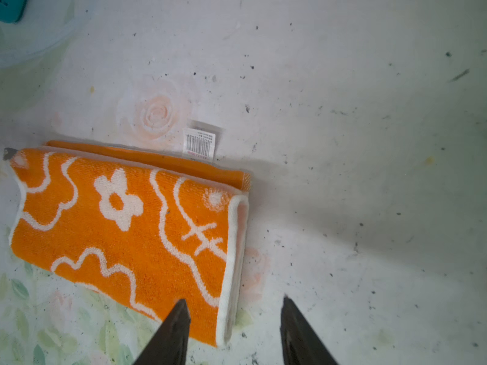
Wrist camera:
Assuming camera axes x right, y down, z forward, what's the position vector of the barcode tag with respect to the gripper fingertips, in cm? (-2.8, -9.2, 8.2)
